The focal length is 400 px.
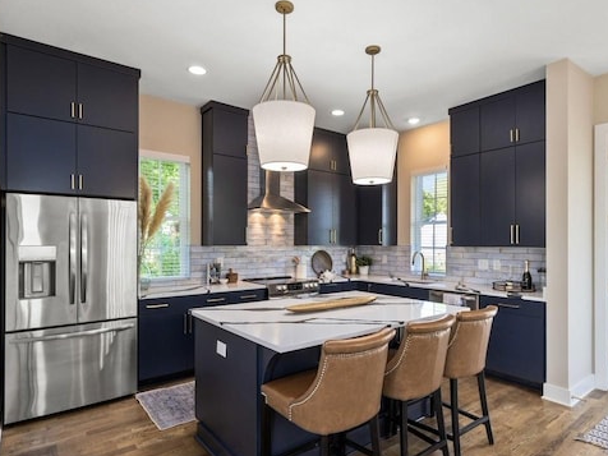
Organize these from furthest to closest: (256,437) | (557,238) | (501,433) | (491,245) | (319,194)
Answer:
(319,194) > (491,245) > (557,238) > (501,433) > (256,437)

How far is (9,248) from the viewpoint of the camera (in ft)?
10.00

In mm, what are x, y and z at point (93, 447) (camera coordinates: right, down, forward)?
(-1431, 1502, 2703)

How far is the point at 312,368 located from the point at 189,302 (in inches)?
76.4

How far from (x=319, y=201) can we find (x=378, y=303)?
2575mm

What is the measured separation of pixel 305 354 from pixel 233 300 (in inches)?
77.3

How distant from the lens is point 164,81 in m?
4.06

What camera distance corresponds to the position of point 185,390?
3.70 m

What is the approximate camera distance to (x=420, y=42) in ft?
10.6

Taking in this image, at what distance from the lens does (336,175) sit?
5.69 m

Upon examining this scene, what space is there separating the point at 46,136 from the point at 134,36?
1.07 meters

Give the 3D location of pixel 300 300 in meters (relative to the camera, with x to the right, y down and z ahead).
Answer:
(-0.02, 0.59, 3.19)

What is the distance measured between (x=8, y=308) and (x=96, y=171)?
49.8 inches

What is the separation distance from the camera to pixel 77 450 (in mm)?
2669

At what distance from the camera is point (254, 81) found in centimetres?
402

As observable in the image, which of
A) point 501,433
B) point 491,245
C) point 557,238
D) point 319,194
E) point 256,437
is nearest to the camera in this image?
point 256,437

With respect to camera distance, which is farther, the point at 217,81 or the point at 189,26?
the point at 217,81

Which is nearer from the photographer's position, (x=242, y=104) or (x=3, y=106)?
(x=3, y=106)

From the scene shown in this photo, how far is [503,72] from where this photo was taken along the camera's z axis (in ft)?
12.2

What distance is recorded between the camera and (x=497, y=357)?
3.90m

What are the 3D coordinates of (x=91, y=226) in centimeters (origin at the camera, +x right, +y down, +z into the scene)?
(-178, -1, 340)

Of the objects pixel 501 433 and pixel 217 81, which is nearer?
pixel 501 433

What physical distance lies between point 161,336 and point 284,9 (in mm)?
2992
